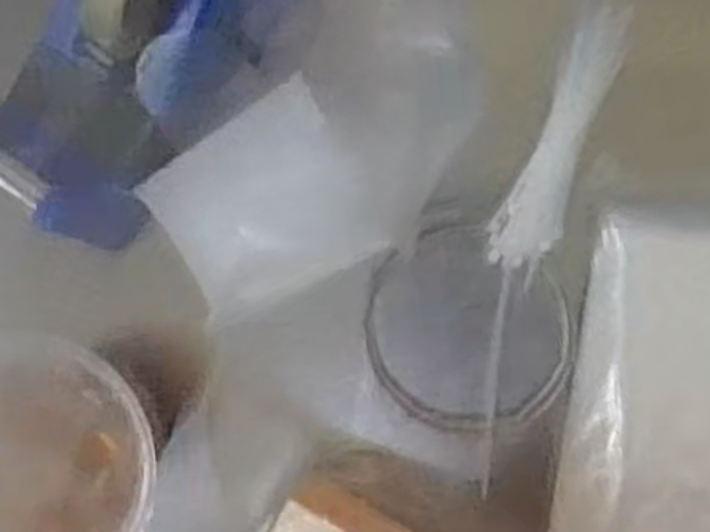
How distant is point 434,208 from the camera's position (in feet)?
1.432

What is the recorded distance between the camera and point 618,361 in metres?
0.429

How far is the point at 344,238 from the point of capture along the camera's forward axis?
44.7 centimetres

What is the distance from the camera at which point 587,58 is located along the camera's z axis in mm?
433

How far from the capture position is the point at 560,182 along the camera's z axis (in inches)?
16.87

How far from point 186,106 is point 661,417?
0.688 feet

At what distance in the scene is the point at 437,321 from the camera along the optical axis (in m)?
0.457

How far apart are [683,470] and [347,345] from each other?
133 mm

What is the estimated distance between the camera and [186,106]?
40.5 centimetres

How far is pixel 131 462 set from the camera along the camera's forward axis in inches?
14.17

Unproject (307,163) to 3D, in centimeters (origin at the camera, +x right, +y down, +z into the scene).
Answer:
(-2.0, -4.0, 43.5)

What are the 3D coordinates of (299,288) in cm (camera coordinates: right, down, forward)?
(-2.4, 0.9, 45.3)

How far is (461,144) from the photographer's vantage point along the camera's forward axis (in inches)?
17.05

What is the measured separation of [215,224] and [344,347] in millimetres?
74

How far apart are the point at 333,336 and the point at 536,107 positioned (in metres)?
0.121

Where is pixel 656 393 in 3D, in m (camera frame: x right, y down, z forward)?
(0.108, 0.047, 0.426)

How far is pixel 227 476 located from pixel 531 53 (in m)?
0.210
